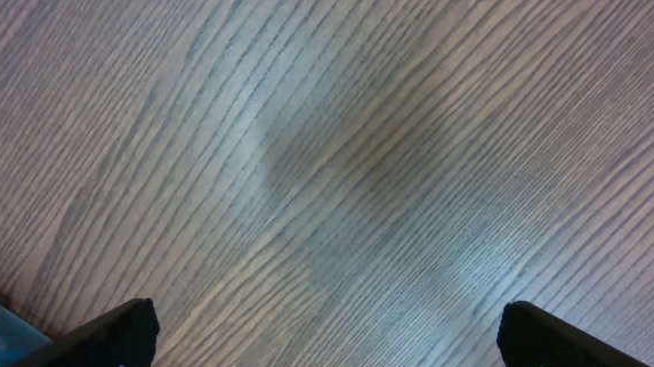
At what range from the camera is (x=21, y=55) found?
0.814 feet

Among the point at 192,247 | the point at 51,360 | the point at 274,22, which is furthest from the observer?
the point at 192,247

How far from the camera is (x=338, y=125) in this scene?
0.259m

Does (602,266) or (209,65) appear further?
(602,266)

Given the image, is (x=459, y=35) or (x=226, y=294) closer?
(x=459, y=35)

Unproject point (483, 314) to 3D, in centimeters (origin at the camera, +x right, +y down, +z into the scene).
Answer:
(12.3, 10.3, 28.9)

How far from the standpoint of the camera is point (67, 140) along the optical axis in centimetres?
26.0

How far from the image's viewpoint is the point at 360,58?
250 millimetres

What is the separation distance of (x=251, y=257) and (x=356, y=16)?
0.186 m

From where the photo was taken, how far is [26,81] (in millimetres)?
252

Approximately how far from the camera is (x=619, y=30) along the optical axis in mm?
248

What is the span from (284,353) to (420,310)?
4.45 inches

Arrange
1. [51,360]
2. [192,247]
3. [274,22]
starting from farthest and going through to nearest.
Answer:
[192,247], [274,22], [51,360]

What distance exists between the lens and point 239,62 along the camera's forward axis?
25.0cm

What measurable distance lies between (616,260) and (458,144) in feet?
0.516

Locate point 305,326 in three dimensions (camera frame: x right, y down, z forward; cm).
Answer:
(-1.7, 11.2, 29.0)

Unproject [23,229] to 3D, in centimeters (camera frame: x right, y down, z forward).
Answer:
(-22.5, 3.4, 27.2)

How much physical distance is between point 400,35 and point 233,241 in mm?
187

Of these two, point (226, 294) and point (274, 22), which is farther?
point (226, 294)

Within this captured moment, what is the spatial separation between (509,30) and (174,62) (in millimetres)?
227

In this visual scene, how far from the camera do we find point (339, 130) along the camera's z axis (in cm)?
26.0

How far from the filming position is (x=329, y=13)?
9.63 inches

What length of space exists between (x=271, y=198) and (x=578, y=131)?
0.737 ft
